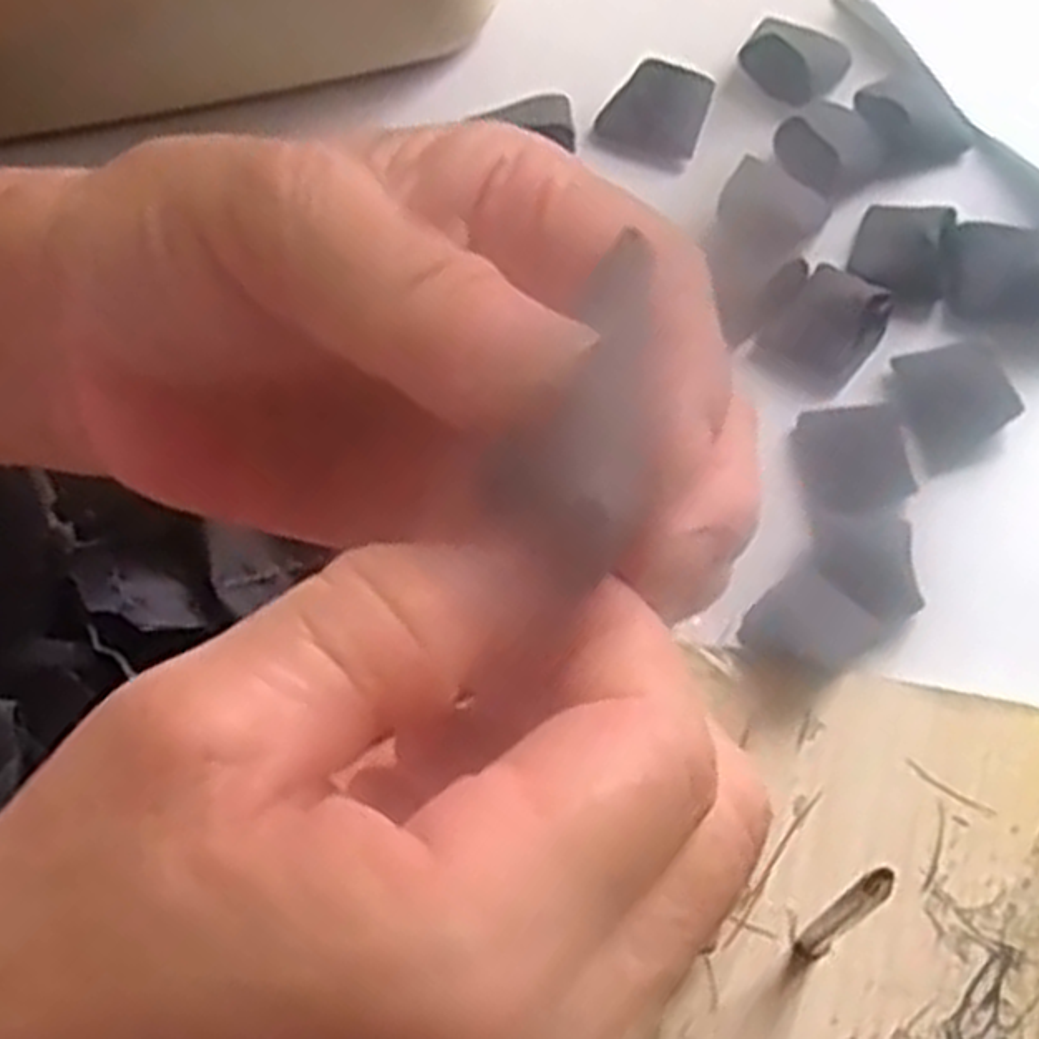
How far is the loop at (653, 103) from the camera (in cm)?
54.1
